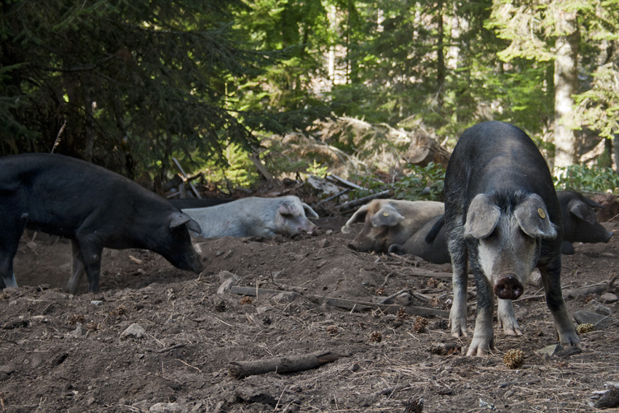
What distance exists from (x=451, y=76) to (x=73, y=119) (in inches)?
483

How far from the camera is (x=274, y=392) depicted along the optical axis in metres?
2.44

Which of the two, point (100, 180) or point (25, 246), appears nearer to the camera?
point (100, 180)

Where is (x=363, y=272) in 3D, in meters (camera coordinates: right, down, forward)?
(0.50, 0.62, 4.89)

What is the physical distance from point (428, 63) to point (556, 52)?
4.37 m

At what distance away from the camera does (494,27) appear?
1634cm

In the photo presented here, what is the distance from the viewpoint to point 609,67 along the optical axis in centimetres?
1330

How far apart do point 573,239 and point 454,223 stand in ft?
11.8

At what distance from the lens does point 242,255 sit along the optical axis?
6.27 m

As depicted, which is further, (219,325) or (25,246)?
(25,246)

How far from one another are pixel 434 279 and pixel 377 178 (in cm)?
663

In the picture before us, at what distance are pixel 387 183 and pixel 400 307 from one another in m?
7.90

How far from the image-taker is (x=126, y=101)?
8.38 m

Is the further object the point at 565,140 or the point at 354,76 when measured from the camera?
the point at 354,76

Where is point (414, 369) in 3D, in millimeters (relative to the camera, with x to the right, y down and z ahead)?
(553, 863, 2770)

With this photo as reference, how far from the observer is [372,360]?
117 inches

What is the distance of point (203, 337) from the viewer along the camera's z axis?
3.34 meters

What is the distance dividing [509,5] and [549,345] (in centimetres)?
1249

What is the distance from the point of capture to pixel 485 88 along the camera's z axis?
16562 mm

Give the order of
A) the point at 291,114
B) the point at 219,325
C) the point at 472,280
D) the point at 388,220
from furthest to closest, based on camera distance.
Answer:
the point at 291,114 → the point at 388,220 → the point at 472,280 → the point at 219,325

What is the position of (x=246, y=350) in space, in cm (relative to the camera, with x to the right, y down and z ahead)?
(-38, 86, 312)

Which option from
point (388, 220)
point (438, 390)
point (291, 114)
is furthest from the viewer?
point (291, 114)

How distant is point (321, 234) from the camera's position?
8117mm
